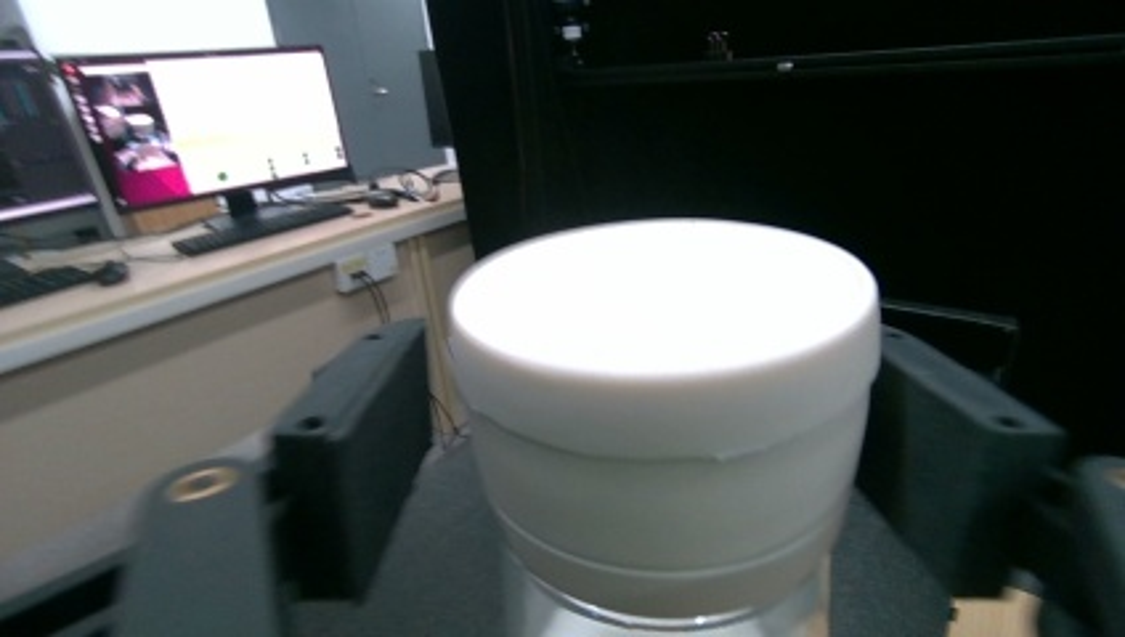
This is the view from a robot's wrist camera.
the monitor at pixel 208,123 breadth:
35 cm
